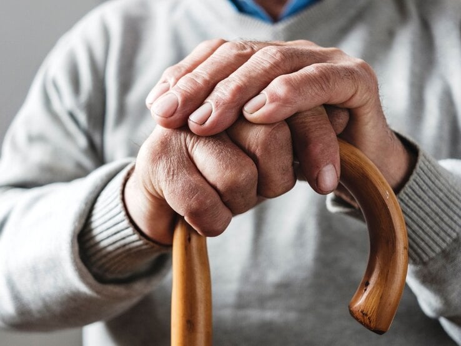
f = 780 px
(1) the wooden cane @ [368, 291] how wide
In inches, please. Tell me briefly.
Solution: I'd say 5.0 inches.
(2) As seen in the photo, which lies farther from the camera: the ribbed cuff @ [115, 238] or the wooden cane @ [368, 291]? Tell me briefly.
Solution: The ribbed cuff sits farther back.
